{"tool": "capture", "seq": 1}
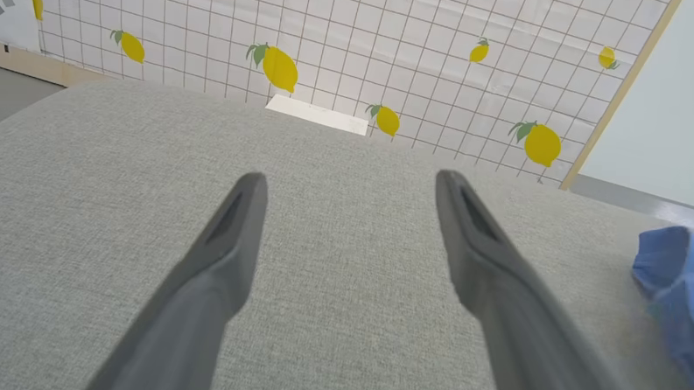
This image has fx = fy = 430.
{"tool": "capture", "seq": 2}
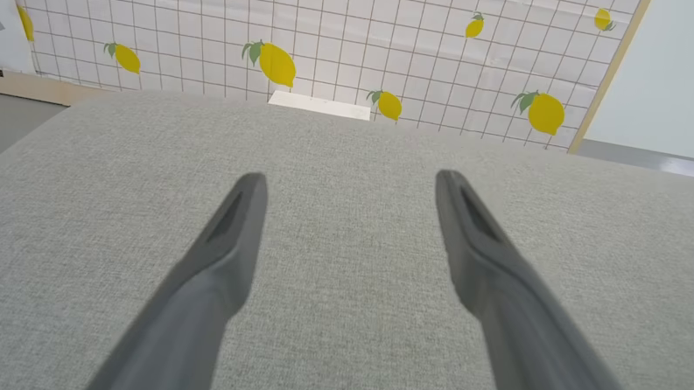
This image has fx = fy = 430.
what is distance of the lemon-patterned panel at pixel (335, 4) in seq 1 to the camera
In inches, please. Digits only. 31.3
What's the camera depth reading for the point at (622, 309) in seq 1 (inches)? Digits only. 11.6
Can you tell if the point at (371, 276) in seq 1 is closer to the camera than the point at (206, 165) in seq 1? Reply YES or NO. YES.
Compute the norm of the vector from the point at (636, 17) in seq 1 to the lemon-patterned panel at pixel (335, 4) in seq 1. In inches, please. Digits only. 21.2
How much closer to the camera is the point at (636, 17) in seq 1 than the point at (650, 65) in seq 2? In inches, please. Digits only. 9.6
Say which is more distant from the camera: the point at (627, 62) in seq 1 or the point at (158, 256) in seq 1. point at (627, 62) in seq 1
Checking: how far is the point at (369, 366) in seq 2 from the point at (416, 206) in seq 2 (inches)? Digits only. 5.1
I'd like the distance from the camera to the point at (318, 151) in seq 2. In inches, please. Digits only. 13.9
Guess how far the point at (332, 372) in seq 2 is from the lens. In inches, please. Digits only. 8.0
